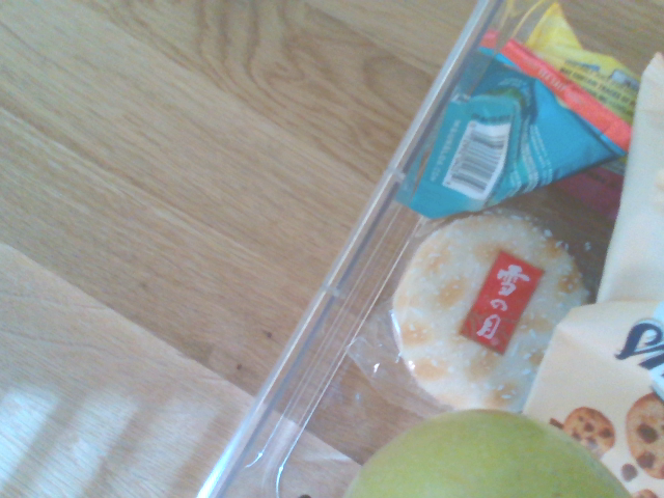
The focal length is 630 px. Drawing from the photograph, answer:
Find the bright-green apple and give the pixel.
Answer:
[488, 457]

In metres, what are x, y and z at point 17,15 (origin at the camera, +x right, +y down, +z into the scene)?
(-0.130, -0.094, 0.260)

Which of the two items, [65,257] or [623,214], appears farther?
[65,257]

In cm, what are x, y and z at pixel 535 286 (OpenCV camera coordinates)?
(7.3, 1.6, 22.8)

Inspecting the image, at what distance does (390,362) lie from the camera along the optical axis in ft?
0.78

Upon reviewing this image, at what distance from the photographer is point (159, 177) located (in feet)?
0.84

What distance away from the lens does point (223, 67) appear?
0.26m

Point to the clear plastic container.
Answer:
(342, 311)

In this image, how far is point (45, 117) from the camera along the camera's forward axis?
0.26 metres

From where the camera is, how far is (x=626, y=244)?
0.19 metres

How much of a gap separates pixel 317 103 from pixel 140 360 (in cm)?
12.6

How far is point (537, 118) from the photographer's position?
204 mm

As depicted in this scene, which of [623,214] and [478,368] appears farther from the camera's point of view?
[478,368]

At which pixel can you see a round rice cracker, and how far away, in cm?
[482, 308], 22.7 cm

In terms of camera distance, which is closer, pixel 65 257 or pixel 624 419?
pixel 624 419

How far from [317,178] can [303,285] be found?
0.144ft

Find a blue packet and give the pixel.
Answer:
[498, 145]

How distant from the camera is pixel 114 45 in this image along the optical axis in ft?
0.85

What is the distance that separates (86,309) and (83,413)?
0.04 m

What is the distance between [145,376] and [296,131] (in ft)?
0.38

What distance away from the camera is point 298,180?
0.26 metres
